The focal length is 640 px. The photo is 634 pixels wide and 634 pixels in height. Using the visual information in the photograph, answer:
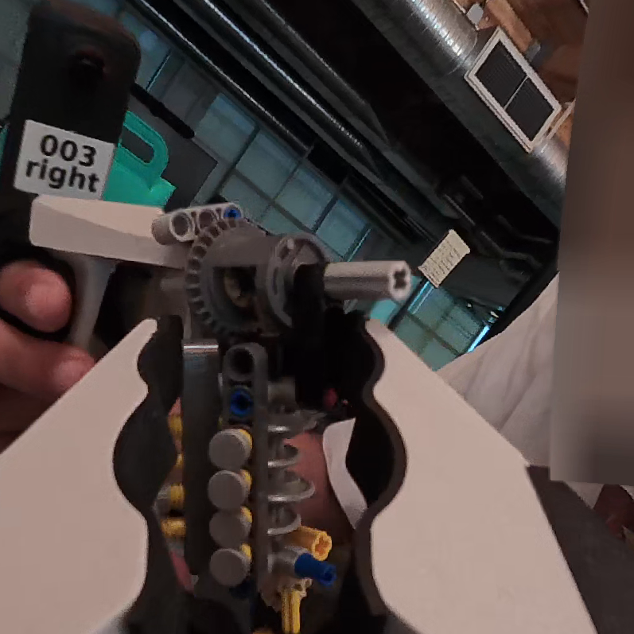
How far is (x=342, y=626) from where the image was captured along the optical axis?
0.115 metres

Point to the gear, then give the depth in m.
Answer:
(221, 276), 0.136 m

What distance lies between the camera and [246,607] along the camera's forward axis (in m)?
0.126

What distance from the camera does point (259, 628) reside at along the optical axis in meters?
0.129

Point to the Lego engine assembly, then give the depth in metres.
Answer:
[250,429], 0.129 metres

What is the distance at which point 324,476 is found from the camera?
0.432 m
